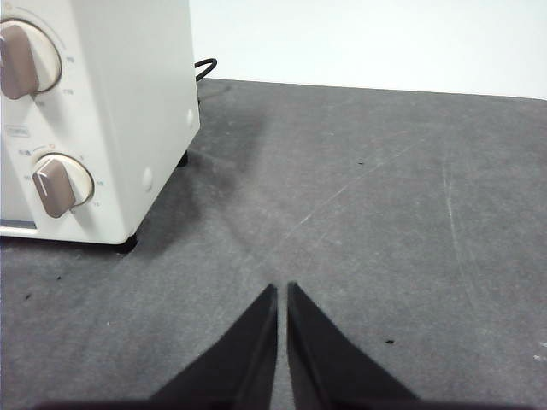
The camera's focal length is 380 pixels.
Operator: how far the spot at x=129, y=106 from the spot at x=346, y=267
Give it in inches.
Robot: I'd say 7.5 in.
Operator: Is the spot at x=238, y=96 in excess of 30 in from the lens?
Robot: No.
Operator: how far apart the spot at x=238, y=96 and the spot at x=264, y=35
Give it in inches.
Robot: I'd say 4.5 in.
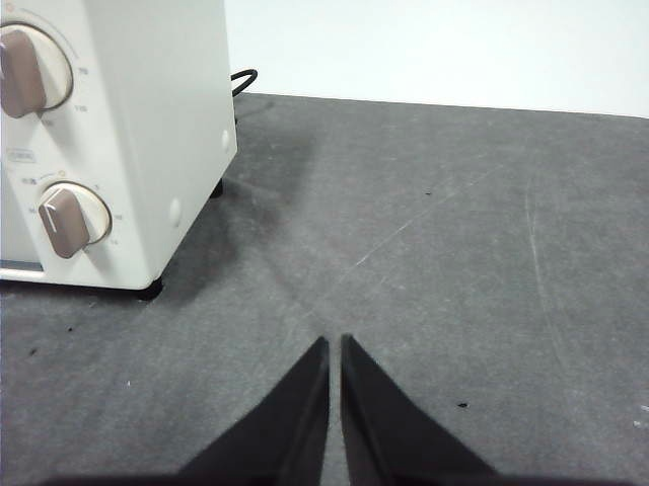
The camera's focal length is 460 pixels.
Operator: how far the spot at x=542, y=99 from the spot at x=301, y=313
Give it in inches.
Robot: I'd say 20.8 in.
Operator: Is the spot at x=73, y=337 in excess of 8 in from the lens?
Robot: Yes.
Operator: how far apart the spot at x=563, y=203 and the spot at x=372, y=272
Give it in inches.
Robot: I'd say 8.6 in.
